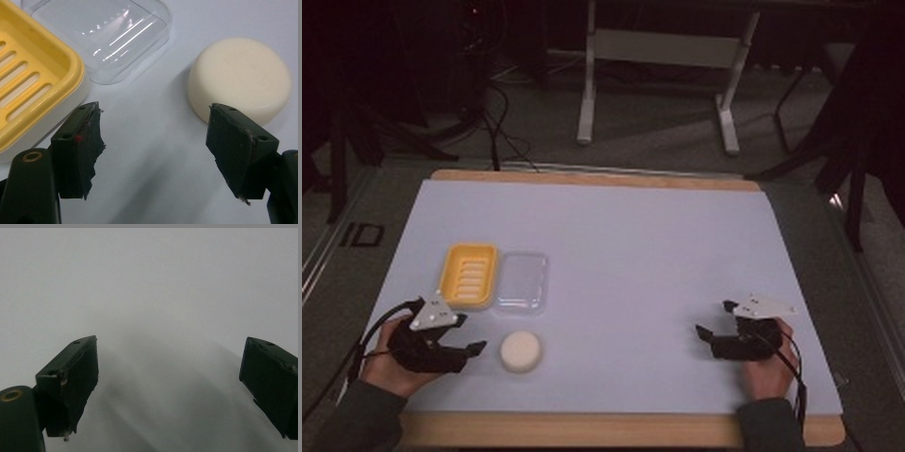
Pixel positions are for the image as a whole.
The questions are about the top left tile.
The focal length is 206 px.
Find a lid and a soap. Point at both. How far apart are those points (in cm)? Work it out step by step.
Lid: at (100, 30), depth ≈ 20.0 cm
Soap: at (240, 80), depth ≈ 12.9 cm
Difference in the image plane ≈ 11.8 cm
Depth difference = 20.0 - 12.9 = 7.1 cm
Straight-line distance = √(difference in the image plane² + depth difference²) = √(11.8² + 7.1²) = 13.8 cm
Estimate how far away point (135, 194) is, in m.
0.14
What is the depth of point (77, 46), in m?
0.19
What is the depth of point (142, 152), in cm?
15.0
